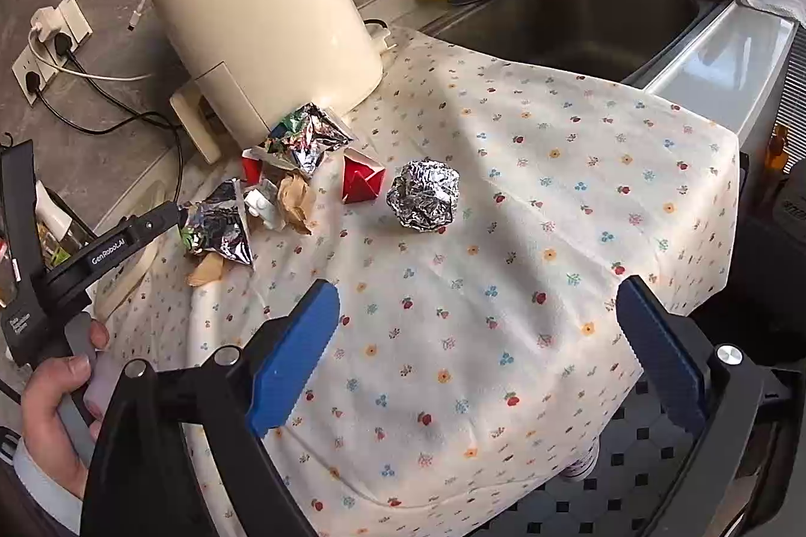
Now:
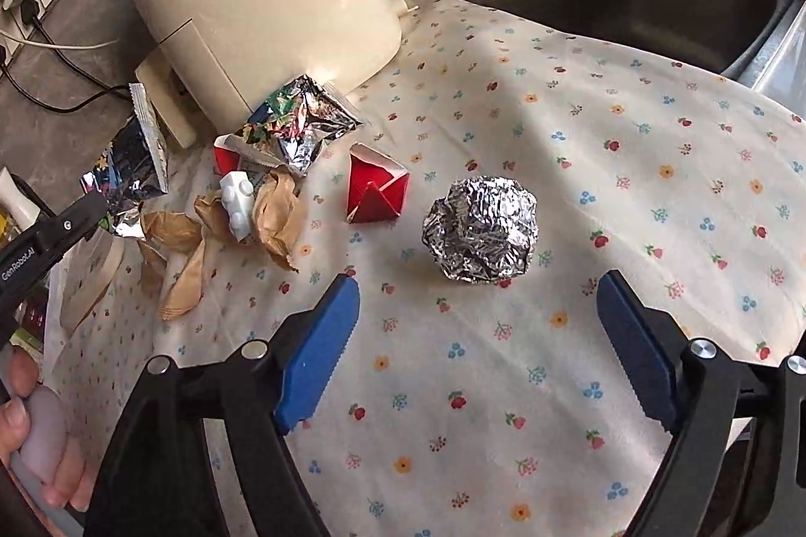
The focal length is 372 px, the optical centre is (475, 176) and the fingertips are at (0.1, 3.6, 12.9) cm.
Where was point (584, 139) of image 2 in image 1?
[499, 137]
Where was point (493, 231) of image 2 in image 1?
[425, 190]
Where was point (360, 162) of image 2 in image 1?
[351, 161]
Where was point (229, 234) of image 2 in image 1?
[255, 221]
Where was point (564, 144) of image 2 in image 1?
[485, 140]
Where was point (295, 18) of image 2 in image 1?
[300, 60]
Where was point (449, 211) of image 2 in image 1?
[402, 183]
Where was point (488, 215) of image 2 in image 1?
[422, 181]
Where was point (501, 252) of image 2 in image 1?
[433, 205]
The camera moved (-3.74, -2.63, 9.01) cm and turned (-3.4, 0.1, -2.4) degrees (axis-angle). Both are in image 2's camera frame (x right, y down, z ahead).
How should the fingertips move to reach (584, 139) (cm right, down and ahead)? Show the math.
Same point in image 1: (499, 137)
Lens distortion: small
Without the rotation = (499, 137) rotated by (3.4, -0.1, 2.4) degrees = (501, 116)
Disparity in x = 501 - 584 = -83 px
Pixels from centre = 501 - 475 = 26 px
Depth = (focal length * move right - pixels from centre * move ahead) / disparity = (372 * (-3.74) - 26 * 9.01) / (-83) = (-1391.28 - 234.26) / (-83) = -1625.54 / (-83) = 19.6 cm
Right of the camera ~ 5.9 cm
Down from the camera ~ -2.0 cm
From the fingertips = (right, down, depth) - fingertips = (5.9, -2.0, 19.6) - (0.1, 3.6, 12.9) = (5.8, -5.6, 6.7) cm
Between the fingers? no
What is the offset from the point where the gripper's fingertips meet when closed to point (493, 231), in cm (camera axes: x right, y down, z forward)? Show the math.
Same point in image 1: (425, 190)
Lens distortion: small
Without the rotation = (425, 190) rotated by (3.4, -0.1, 2.4) degrees = (424, 166)
Disparity in x = 424 - 493 = -69 px
Pixels from centre = 424 - 475 = -51 px
Depth = (focal length * move right - pixels from centre * move ahead) / disparity = (372 * (-3.74) - (-51) * 9.01) / (-69) = (-1391.28 - (-459.51)) / (-69) = -931.77 / (-69) = 13.5 cm
Right of the camera = (x - centre x) * depth / focal length = (493 - 475) * 13.5 / 372 = 0.7 cm
Down from the camera = (y - centre y) * depth / focal length = (231 - 176) * 13.5 / 372 = 2.0 cm
From the fingertips = (right, down, depth) - fingertips = (0.7, 2.0, 13.5) - (0.1, 3.6, 12.9) = (0.6, -1.6, 0.6) cm
Between the fingers? maybe
